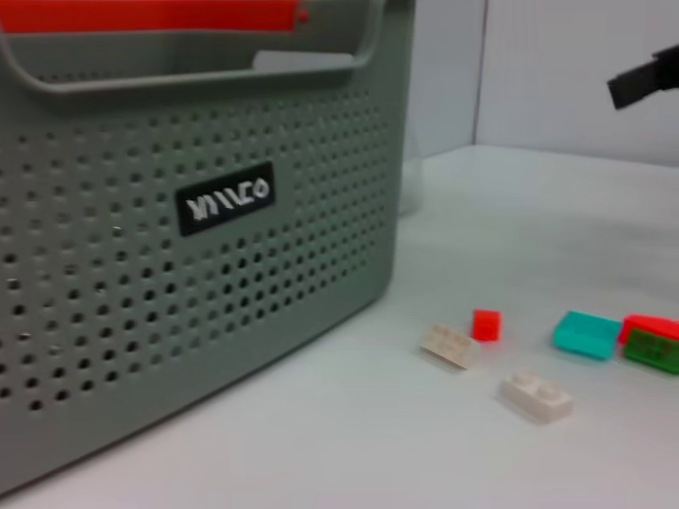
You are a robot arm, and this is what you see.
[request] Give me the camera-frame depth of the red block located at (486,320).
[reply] 0.38 m
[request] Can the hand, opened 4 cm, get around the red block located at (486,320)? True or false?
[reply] true
